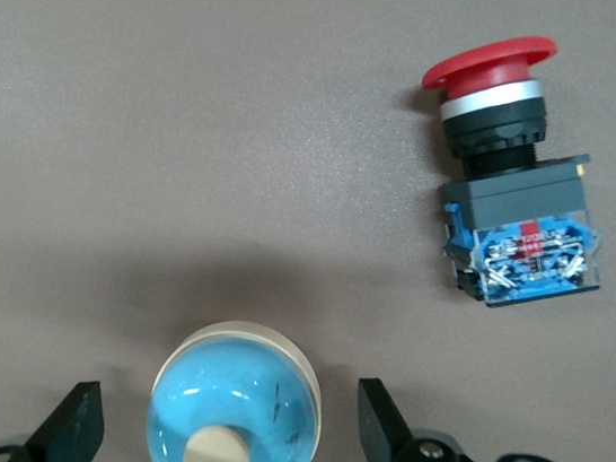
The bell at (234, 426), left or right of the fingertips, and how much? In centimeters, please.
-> 0.3 cm to the right
